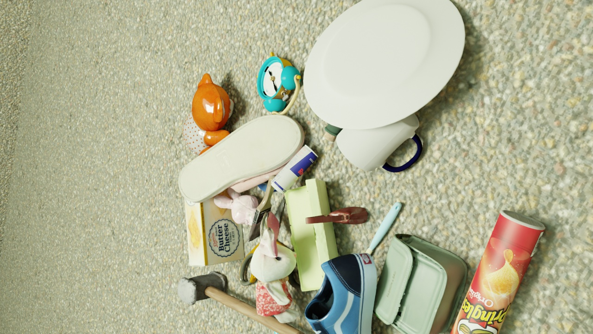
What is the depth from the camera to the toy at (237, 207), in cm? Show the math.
Edge pixels: (213, 197), (255, 211)
Physical span parallel to the image plane ≈ 9.0 cm
Span in the image = √((255 - 213)² + (211 - 197)²) = 44 px
Focal length ≈ 430 px
Distance from the camera = focal length × physical span / span in the image = 430 × 9.0 / 44 = 88.0 cm
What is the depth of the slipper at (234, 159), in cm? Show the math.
Edge pixels: (178, 182), (302, 128)
Physical span parallel to the image plane ≈ 26.0 cm
Span in the image = √((302 - 178)² + (182 - 128)²) = 135 px
Distance from the camera = focal length × physical span / span in the image = 430 × 26.0 / 135 = 82.8 cm
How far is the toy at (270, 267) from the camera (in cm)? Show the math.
Edge pixels: (272, 213), (274, 317)
Physical span parallel to the image plane ≈ 18.3 cm
Span in the image = √((274 - 272)² + (317 - 213)²) = 104 px
Distance from the camera = focal length × physical span / span in the image = 430 × 18.3 / 104 = 75.7 cm
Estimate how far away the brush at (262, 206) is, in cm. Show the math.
Edge pixels: (272, 186), (250, 241)
Physical span parallel to the image plane ≈ 11.1 cm
Span in the image = √((272 - 250)² + (241 - 186)²) = 59 px
Distance from the camera = focal length × physical span / span in the image = 430 × 11.1 / 59 = 80.9 cm
